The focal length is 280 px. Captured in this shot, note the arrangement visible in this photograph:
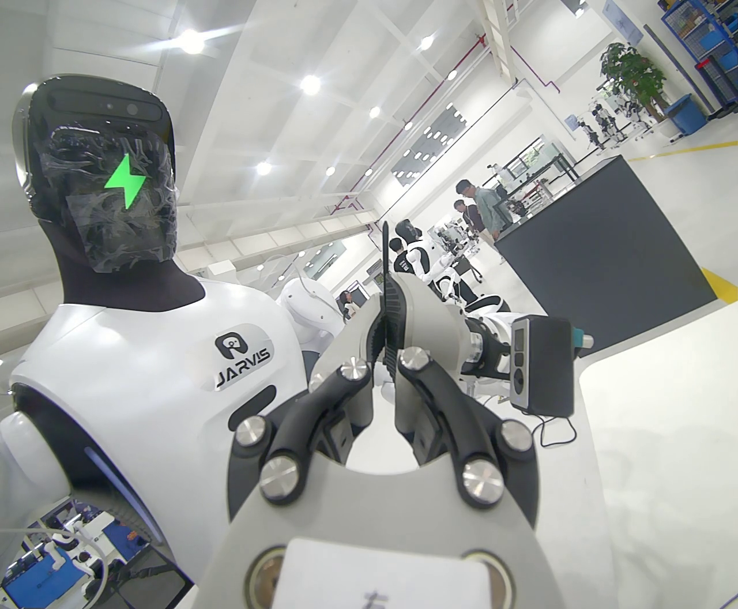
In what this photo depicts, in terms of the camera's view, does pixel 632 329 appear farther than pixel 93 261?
Yes

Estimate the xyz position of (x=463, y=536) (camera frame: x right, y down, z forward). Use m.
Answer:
(0.016, 0.048, 0.051)

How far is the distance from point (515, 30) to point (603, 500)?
25.728 feet

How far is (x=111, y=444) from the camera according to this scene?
0.223 meters

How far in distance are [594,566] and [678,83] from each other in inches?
237.76

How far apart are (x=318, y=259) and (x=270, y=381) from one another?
6.413m

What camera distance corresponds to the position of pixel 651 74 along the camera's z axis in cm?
372.0

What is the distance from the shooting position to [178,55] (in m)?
3.072

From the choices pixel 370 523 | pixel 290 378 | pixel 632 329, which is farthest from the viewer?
pixel 632 329

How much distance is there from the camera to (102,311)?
28.6cm

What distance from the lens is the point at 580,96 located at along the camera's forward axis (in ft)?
16.438

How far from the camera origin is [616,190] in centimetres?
130.7

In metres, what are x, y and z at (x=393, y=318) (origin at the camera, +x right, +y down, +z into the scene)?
(0.006, 0.012, 0.115)

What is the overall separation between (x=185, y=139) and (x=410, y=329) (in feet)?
16.171

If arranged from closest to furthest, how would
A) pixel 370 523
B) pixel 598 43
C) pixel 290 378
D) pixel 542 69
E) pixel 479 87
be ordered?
1. pixel 370 523
2. pixel 290 378
3. pixel 598 43
4. pixel 542 69
5. pixel 479 87

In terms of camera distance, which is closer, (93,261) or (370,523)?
(370,523)

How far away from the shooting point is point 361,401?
0.086m

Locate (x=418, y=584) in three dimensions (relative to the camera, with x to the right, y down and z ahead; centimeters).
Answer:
(0.6, 4.9, 4.2)

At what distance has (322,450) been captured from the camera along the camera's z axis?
0.245ft

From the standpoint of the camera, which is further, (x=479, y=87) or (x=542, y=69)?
(x=479, y=87)

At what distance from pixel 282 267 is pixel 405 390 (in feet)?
21.798

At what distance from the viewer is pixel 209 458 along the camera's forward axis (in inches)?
10.59

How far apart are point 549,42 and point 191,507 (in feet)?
25.230
